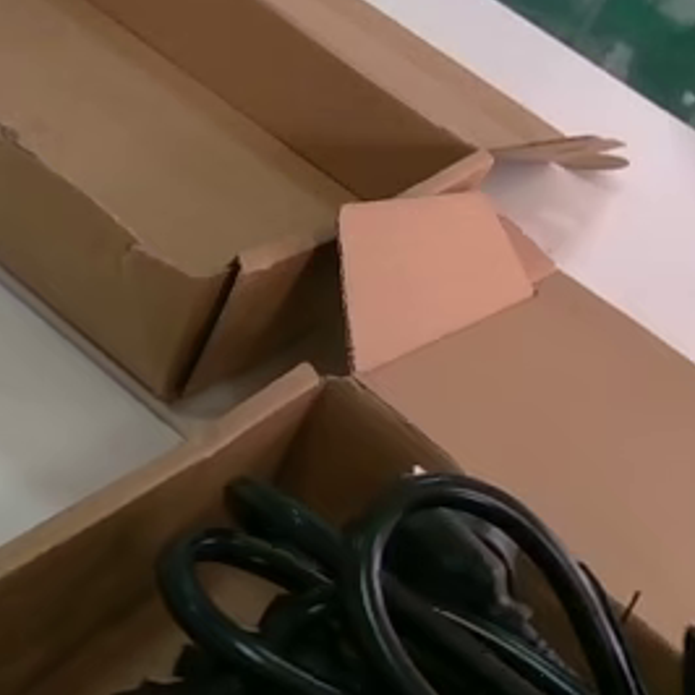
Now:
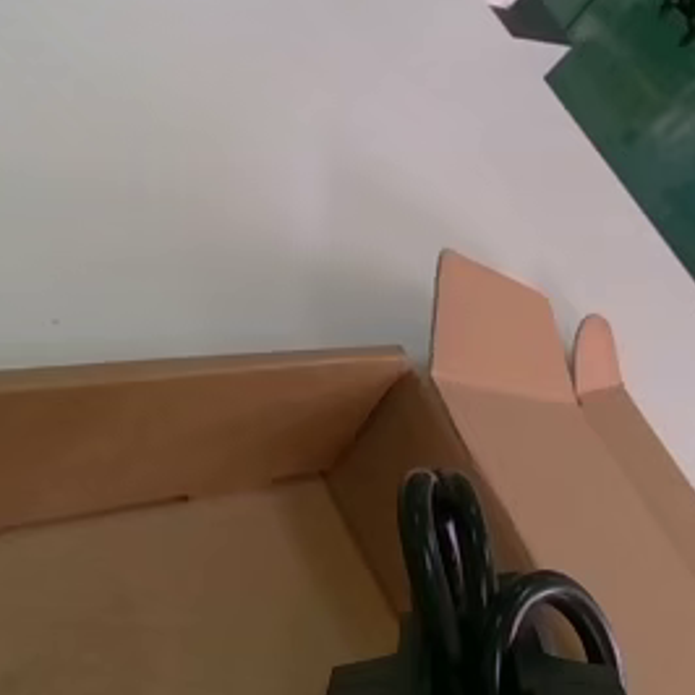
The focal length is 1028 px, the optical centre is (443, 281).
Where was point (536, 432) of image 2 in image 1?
out of view
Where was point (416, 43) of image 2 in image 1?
out of view
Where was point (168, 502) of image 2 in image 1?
out of view
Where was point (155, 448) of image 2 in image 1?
out of view
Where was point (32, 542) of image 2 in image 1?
out of view
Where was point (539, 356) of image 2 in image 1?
out of view
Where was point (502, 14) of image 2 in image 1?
out of view
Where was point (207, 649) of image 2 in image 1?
out of view
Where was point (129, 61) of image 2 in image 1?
out of view
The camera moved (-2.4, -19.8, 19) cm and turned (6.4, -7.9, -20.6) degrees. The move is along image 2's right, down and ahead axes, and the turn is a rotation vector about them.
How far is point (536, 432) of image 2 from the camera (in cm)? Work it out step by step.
Match in image 1: out of view, so can't triangulate
Depth by eye: about 38.3 cm
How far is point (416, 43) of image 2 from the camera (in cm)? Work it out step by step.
Match in image 1: out of view, so can't triangulate
Depth by eye: about 65.6 cm
